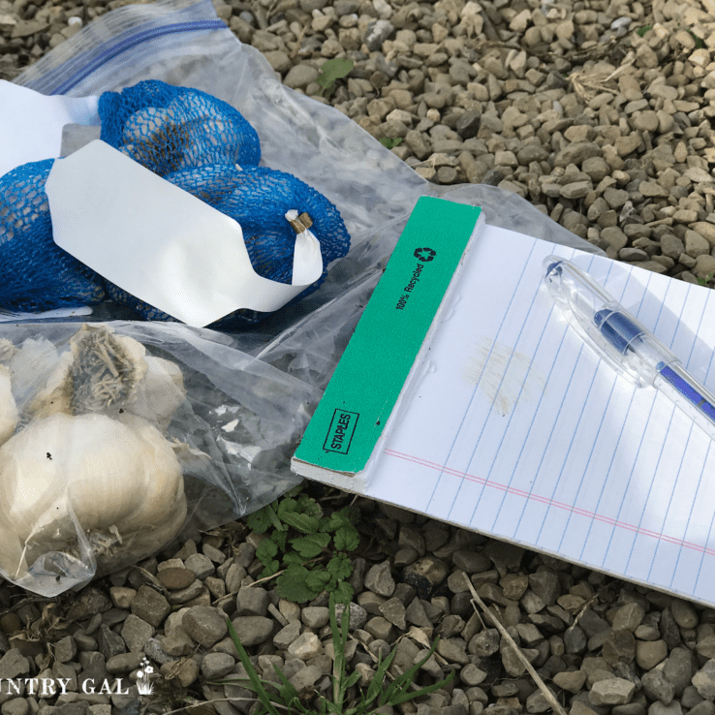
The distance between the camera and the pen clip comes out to 48.6 cm.
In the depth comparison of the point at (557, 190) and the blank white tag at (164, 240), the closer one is the blank white tag at (164, 240).
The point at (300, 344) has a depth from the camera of 50.2 cm.
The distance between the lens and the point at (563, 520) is 44.6 cm.
